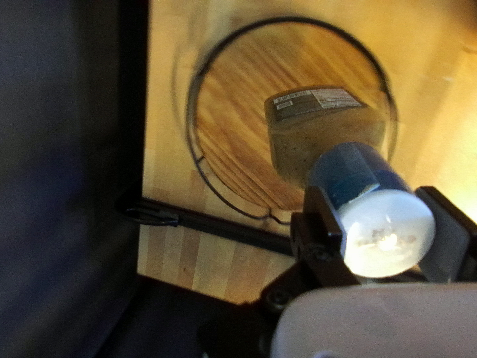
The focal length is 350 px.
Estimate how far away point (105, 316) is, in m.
0.818
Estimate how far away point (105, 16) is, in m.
0.585
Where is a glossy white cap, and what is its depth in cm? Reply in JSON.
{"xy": [386, 232], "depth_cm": 13.6}
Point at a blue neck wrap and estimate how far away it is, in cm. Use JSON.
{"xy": [351, 173], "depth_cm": 14.5}
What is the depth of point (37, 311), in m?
0.576
